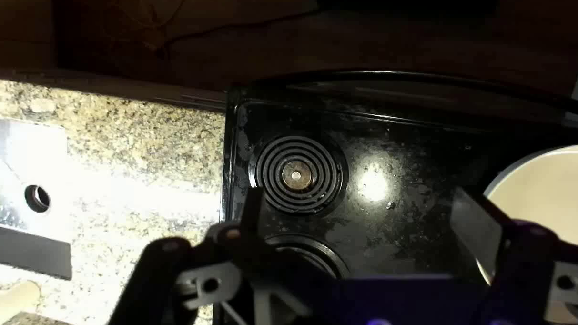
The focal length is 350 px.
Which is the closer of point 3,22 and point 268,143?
point 268,143

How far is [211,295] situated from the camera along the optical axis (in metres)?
0.115

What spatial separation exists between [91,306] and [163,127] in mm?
493

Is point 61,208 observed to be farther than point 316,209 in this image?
Yes

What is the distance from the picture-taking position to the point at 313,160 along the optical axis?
64.3cm

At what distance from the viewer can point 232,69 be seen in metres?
1.508

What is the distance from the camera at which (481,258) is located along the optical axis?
0.135 meters

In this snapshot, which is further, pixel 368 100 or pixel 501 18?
pixel 501 18

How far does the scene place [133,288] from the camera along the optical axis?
9.0 cm

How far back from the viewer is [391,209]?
2.096 feet

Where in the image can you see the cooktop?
(418, 138)

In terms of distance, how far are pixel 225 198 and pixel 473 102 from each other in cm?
50.8

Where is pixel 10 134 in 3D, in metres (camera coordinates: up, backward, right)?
(0.074, -0.950, -0.743)

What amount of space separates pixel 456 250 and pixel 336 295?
2.095 ft

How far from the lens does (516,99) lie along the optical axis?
0.646m

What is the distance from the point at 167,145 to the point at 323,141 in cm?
33.0

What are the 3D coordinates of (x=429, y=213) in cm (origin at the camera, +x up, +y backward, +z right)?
(-9.3, -62.8, 25.4)

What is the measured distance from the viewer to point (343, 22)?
1398mm
